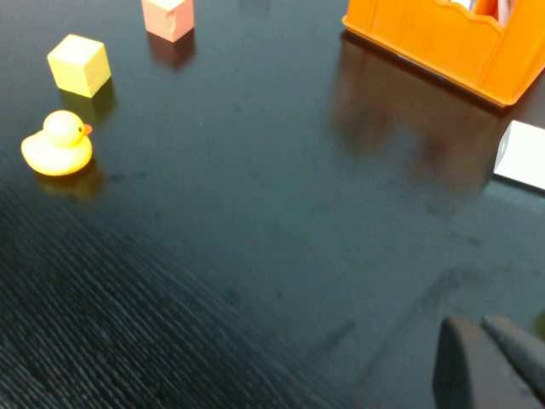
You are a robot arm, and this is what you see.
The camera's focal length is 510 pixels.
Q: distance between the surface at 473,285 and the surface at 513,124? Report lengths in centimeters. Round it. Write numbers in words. Fifteen centimetres
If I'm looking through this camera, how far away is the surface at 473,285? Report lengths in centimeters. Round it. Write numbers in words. Thirty-seven centimetres
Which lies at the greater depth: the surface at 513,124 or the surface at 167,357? The surface at 513,124
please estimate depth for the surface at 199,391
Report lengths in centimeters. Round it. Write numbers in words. Thirty-two centimetres
